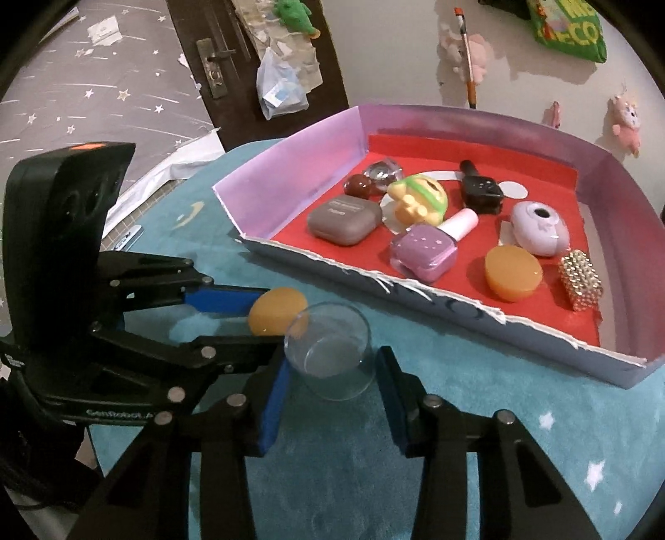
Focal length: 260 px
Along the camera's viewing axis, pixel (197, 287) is 14.1cm out.
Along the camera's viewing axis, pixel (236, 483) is 4.3cm out.
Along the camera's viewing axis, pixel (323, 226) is 18.2cm out.
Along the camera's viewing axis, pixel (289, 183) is 22.5cm out.
